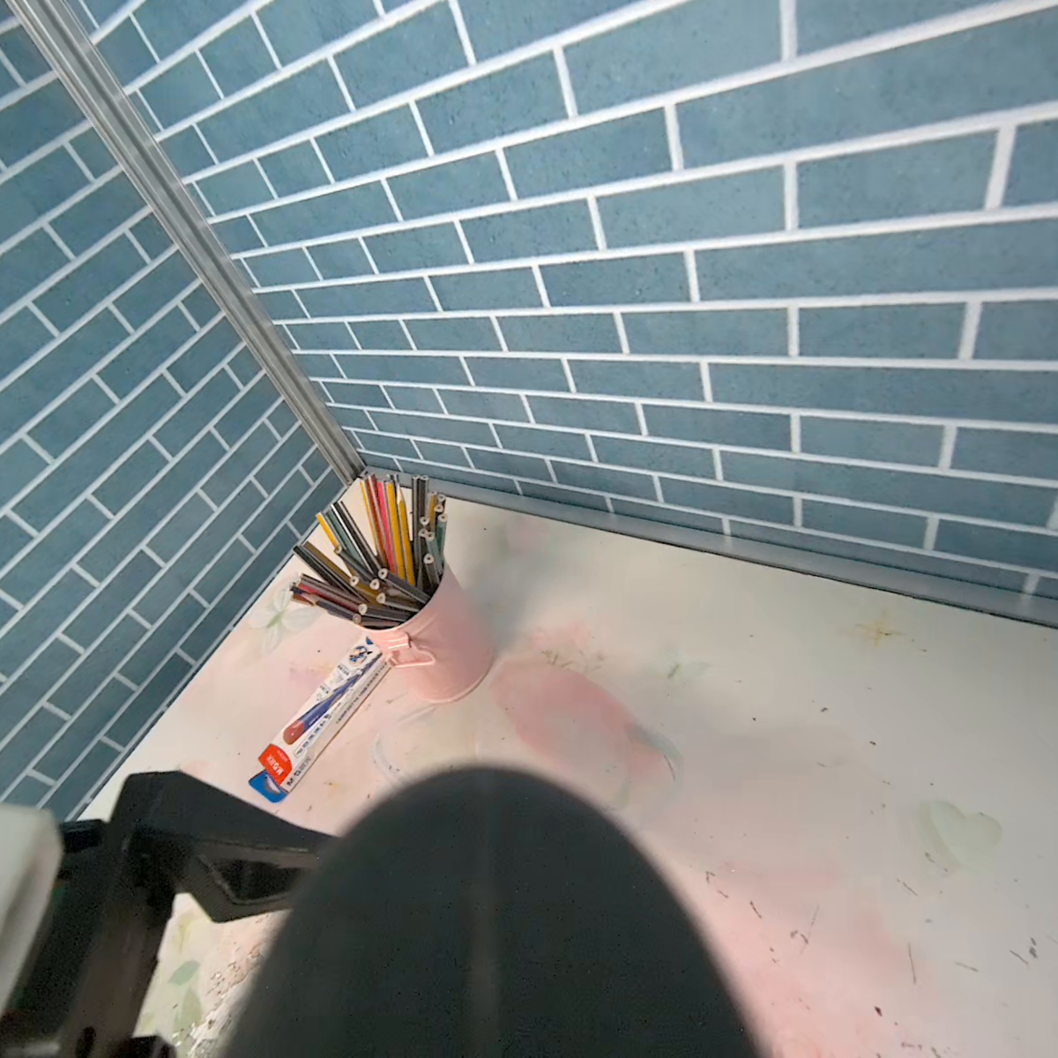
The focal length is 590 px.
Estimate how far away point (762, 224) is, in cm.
36.2
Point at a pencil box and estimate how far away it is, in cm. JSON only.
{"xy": [362, 670], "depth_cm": 61.1}
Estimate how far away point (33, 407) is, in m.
0.621
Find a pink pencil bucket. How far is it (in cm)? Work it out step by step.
Position in the image: (438, 644)
Edges: (403, 673), (478, 615)
Size in the image = √((478 − 403)² + (673 − 615)²) = 95 px
Real size ≈ 8.3 cm
Depth = focal length × real size ÷ size in the image = 590 × 8.3 ÷ 95 = 51.5 cm
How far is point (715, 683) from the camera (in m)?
0.475
